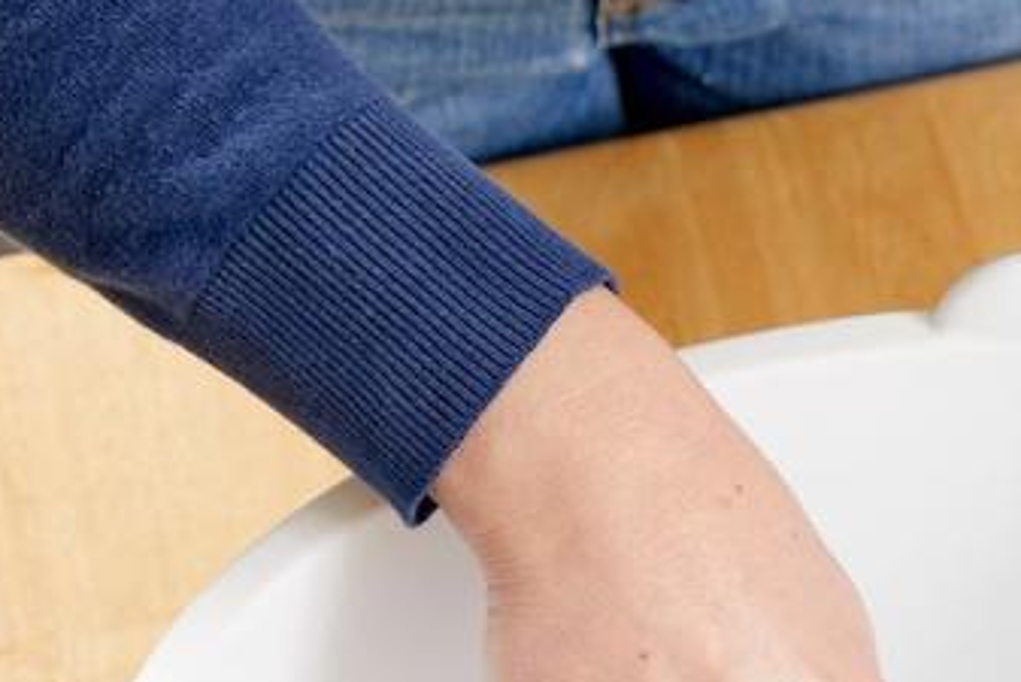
How far from the camera would you say the ribbed sweater cuff at x=386, y=298 is? Reply in plain English.
Answer:
The z-distance from the camera to the ribbed sweater cuff at x=386, y=298 is 35.4 in.
Which of these is closer to the viewer: pixel x=222, y=7 or pixel x=895, y=25? Reply in plain English.
Answer:
Depth-wise, of pixel x=222, y=7 and pixel x=895, y=25, the nearer is pixel x=222, y=7.
How far away does pixel x=707, y=671 sit from the point where this was shot? Reply in plain English.
Answer:
In this image, the depth of pixel x=707, y=671 is roughly 35.4 in.
Camera distance of pixel x=722, y=483? Reply in plain English.
Answer:
The camera sees pixel x=722, y=483 at a depth of 35.9 in.
Please give distance of the ribbed sweater cuff at x=386, y=298 from pixel x=222, y=7. Reply in plain English.
Answer:
The actual distance between the ribbed sweater cuff at x=386, y=298 and pixel x=222, y=7 is close to 2.5 in.
